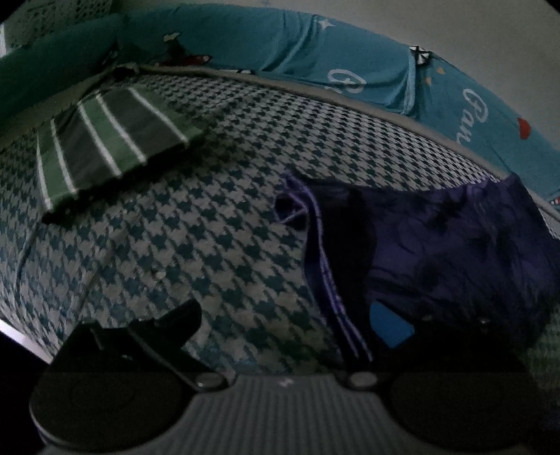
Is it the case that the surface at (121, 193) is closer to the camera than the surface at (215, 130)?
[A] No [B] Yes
[B]
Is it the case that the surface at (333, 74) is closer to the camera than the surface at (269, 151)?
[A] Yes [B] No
[B]
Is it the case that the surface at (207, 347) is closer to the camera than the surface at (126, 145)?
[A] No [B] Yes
[B]
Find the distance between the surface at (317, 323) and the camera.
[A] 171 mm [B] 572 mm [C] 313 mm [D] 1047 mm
[A]
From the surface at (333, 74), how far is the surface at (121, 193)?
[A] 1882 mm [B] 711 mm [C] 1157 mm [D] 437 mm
[D]
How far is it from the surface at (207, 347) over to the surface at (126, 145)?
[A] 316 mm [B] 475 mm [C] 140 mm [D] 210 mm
[D]
